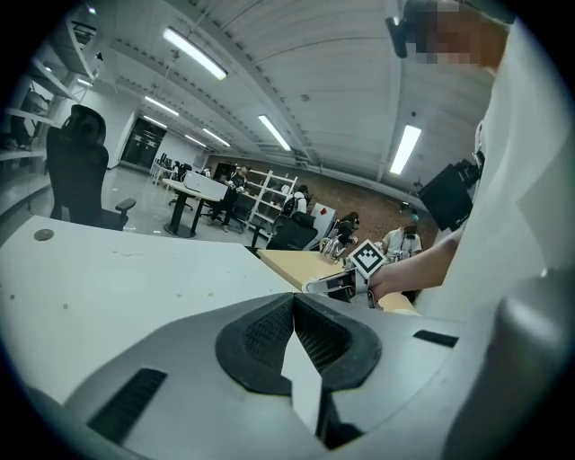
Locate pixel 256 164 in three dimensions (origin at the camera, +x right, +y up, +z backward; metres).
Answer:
(-1.337, 2.478, -4.961)

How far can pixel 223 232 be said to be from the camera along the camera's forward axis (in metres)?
2.91

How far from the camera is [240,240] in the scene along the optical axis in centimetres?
295.0

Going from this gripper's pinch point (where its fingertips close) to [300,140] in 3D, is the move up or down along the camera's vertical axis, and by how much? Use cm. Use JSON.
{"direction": "up", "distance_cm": 217.6}

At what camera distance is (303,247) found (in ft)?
5.10

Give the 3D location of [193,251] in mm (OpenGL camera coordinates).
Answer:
(-319, -77, -388)

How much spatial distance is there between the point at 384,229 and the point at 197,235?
4150 mm

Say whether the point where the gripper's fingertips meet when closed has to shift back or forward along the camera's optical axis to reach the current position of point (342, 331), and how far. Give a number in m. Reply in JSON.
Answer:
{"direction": "back", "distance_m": 0.054}

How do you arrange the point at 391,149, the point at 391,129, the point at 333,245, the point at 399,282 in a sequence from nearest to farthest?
the point at 399,282, the point at 333,245, the point at 391,129, the point at 391,149

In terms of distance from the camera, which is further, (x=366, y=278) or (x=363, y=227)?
(x=363, y=227)

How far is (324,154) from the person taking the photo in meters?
3.38

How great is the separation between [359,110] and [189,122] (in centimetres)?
566.3

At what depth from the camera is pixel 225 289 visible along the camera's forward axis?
30.3cm

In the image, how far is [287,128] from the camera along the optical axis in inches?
109.83

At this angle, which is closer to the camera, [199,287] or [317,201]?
[199,287]

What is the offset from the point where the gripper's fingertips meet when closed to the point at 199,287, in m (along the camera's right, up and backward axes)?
(-0.220, -0.084, -0.154)

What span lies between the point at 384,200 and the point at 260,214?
11.732 ft

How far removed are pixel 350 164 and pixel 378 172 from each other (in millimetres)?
850

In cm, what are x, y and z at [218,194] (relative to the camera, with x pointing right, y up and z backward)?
(-118.1, 54.9, -204.7)

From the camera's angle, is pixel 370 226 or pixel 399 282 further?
pixel 370 226

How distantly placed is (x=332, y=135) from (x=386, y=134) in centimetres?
124.1

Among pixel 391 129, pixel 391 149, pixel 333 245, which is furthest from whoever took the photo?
pixel 391 149

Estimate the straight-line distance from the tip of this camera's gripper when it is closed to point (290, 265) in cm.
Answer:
60.8

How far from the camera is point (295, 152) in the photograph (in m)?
3.82

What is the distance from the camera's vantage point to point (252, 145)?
4.37 metres

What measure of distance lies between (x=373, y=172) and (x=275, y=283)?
12.352 ft

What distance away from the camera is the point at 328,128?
92.66 inches
